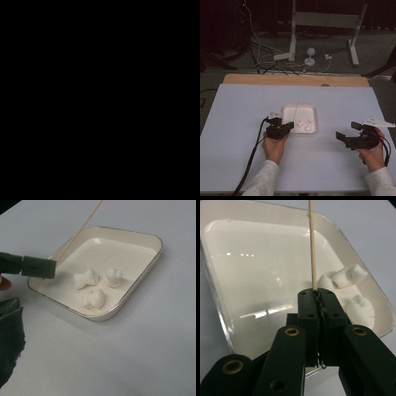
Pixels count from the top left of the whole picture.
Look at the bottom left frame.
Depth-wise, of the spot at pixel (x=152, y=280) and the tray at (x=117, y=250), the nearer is the spot at pixel (x=152, y=280).
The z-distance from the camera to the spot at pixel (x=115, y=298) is 26.3 centimeters.
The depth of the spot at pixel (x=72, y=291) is 29.4 centimeters.
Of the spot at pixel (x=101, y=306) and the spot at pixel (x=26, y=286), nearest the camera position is the spot at pixel (x=101, y=306).
